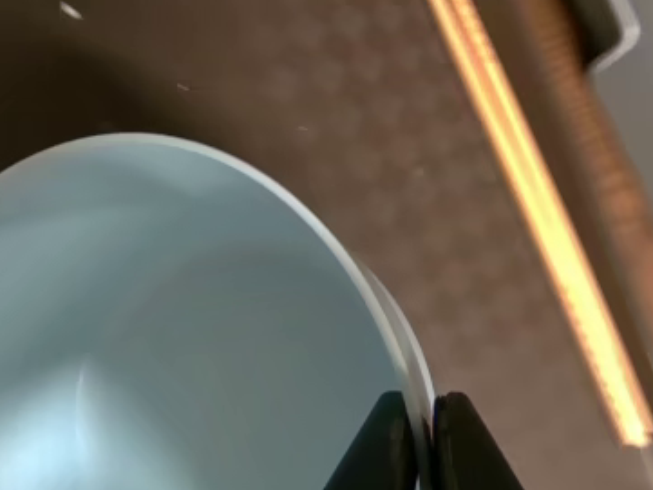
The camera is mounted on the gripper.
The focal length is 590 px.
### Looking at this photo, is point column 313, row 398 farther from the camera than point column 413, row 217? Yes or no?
No.

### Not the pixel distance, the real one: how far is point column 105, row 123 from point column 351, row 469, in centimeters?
About 15.6 cm.

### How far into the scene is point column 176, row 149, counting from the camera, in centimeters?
About 11.6 cm.

